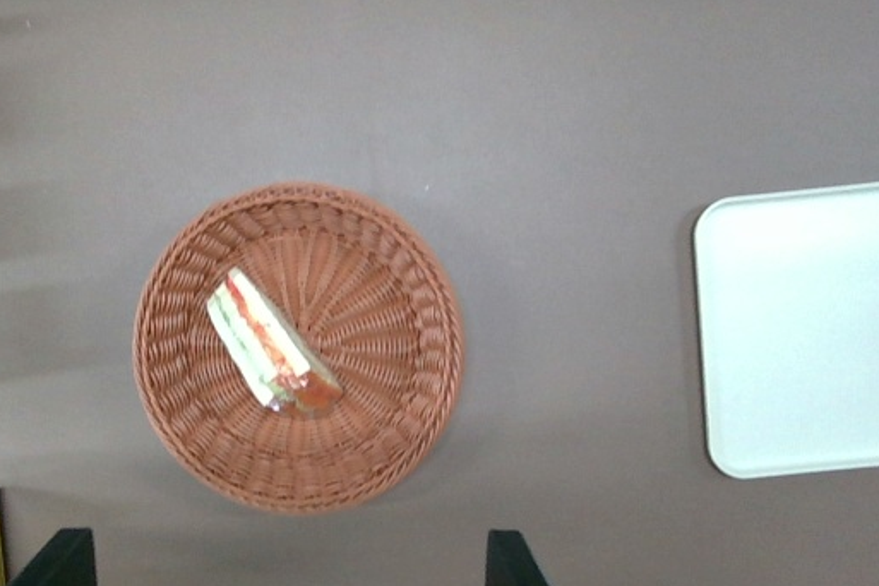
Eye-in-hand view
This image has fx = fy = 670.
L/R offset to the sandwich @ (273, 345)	left: 4.4 cm
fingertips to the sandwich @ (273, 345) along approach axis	37.9 cm
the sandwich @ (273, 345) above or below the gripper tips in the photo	above
